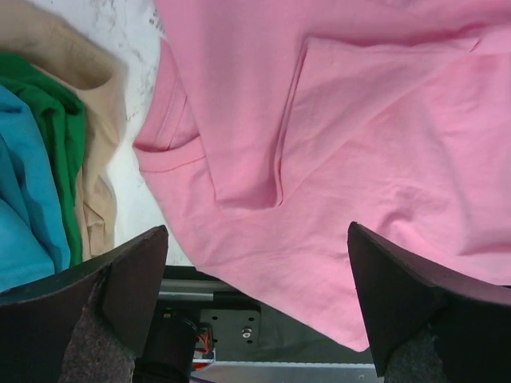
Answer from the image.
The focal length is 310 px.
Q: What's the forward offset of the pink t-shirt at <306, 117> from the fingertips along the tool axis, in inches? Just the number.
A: 4.6
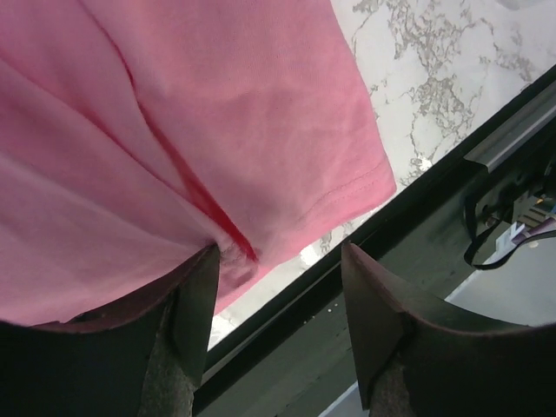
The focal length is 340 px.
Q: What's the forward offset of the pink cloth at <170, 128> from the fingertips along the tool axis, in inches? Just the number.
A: 0.7
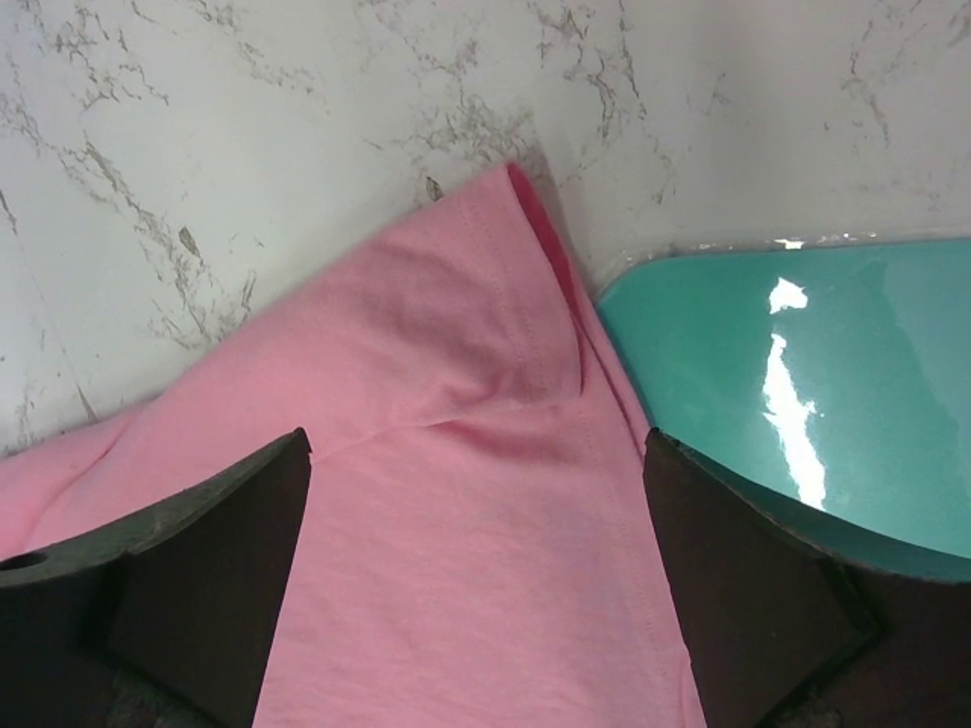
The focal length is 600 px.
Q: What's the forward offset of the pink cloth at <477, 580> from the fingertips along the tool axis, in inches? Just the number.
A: 0.6
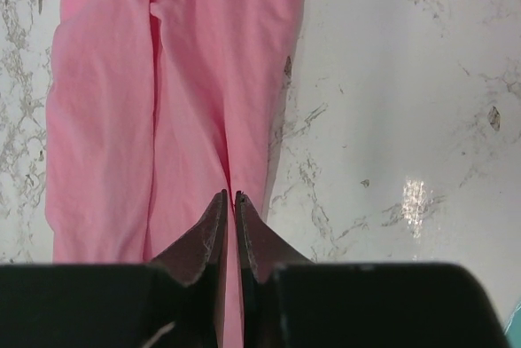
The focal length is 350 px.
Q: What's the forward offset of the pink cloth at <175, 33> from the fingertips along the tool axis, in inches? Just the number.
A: 6.2
